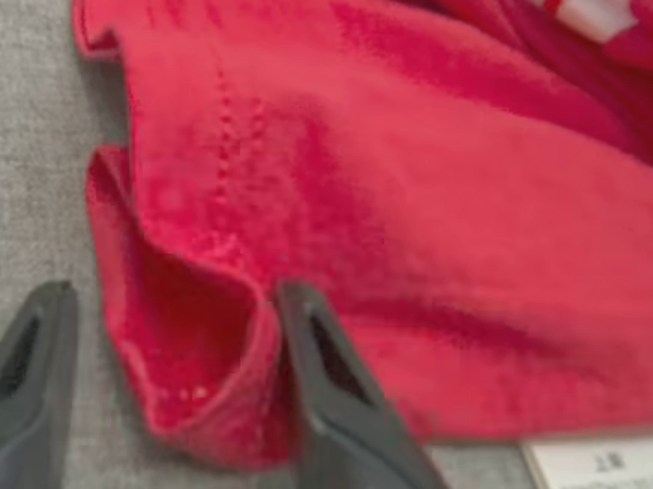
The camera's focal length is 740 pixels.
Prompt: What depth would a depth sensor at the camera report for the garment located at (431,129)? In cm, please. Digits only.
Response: 13.0

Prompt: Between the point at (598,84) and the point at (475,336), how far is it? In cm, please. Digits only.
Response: 6.8

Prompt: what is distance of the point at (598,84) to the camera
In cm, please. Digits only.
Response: 15.7

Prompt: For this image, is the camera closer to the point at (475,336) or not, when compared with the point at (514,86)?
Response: yes

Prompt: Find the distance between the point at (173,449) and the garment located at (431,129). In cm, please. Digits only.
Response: 7.1

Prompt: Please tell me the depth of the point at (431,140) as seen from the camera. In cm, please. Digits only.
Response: 12.8

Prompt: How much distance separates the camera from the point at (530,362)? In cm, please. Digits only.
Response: 12.0

